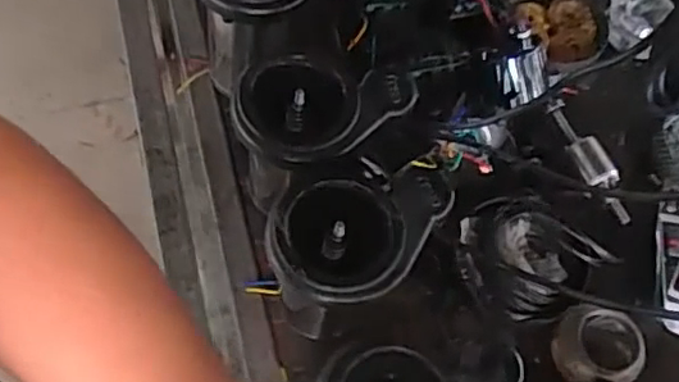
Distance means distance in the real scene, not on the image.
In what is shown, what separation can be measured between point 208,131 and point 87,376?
0.530 m

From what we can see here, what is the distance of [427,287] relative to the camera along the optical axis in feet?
2.543

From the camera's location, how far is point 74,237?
0.355m

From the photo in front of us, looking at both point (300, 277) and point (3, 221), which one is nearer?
point (3, 221)

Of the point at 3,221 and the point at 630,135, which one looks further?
the point at 630,135

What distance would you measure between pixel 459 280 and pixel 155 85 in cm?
42.5

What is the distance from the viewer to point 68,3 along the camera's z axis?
2.050 metres

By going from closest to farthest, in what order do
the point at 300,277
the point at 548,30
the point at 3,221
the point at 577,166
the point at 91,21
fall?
the point at 3,221 → the point at 300,277 → the point at 577,166 → the point at 548,30 → the point at 91,21

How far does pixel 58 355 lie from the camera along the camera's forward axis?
34.9cm

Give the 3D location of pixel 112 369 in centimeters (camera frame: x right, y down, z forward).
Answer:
(-11.0, 8.7, 34.7)

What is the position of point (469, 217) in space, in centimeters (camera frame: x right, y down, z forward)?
(14.0, 2.9, 76.9)

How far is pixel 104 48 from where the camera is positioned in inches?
79.00

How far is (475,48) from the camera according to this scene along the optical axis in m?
0.836

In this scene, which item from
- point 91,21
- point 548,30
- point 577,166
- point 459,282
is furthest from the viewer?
point 91,21

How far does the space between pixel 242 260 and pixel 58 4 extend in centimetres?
156.4

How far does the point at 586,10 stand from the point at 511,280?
16.29 inches

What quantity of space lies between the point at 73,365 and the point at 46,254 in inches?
2.19

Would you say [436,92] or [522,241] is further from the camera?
[436,92]

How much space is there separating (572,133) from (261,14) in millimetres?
390

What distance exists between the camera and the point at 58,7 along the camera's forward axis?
206.3cm

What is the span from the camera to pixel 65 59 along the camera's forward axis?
81.65 inches

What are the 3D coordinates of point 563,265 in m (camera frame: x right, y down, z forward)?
(0.239, 0.081, 0.761)

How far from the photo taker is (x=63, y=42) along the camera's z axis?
2.070 metres
